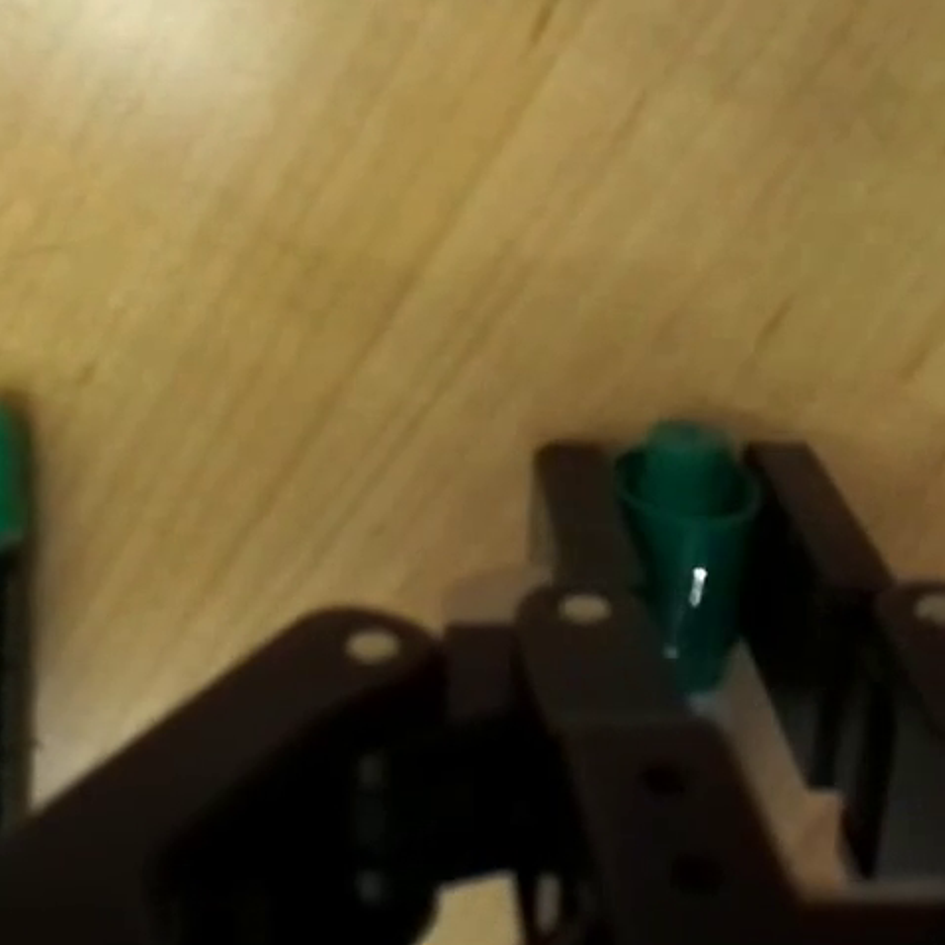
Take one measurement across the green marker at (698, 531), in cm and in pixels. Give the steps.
Real size ≈ 2.7 cm
Edges: (675, 421), (726, 665)
Apparent size = sqrt((726 - 675)^2 + (665 - 421)^2) = 249 px
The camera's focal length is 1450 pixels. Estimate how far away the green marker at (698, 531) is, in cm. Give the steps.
Distance from the camera = focal length * real size / apparent size = 1450 * 2.7 / 249 = 15.7 cm
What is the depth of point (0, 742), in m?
0.17
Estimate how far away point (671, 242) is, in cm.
16.5
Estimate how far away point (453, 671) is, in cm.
12.4
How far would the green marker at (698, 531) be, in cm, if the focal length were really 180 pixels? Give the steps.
Distance from the camera = focal length * real size / apparent size = 180 * 2.7 / 249 = 2.0 cm
